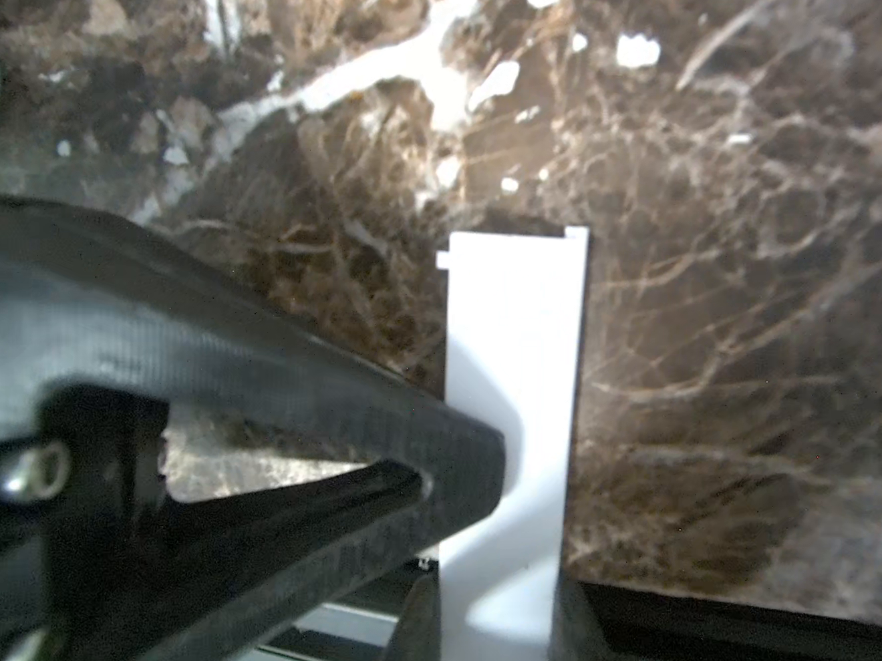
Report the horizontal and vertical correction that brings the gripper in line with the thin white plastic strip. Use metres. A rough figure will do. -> right: 0.00m, then up: 0.06m
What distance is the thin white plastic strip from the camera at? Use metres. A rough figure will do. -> 0.08m
